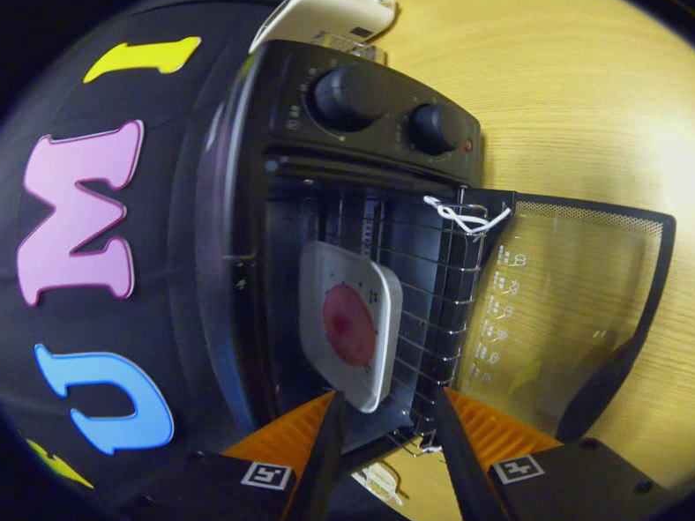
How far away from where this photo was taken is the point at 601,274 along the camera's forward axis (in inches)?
5.18

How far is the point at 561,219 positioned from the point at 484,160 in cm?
8.8

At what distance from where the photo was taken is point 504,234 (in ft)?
0.64

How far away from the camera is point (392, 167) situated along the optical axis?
0.497 feet

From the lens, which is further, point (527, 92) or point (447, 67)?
point (447, 67)

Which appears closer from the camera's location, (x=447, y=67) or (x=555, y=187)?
(x=555, y=187)

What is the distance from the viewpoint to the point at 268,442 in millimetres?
90

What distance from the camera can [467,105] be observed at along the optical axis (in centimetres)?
21.6

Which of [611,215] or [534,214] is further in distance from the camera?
[534,214]

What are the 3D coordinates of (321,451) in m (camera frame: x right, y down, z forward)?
(-0.014, 0.083, 0.084)

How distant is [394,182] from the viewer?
15.6cm

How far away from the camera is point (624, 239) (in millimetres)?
117

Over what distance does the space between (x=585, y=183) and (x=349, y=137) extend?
0.17 m

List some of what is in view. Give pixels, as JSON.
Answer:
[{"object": "wire rack", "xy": [434, 301]}, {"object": "round pink food", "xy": [349, 324]}, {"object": "toaster oven", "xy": [346, 240]}, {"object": "glass door", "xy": [566, 320]}, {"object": "wooden table", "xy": [611, 108]}, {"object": "white cord", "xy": [467, 220]}]

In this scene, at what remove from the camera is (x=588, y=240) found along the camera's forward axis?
0.14m

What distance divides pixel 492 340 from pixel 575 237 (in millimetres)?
115

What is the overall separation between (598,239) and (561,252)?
3.1 centimetres

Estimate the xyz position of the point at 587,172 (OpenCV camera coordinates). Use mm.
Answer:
(166, -76, 137)
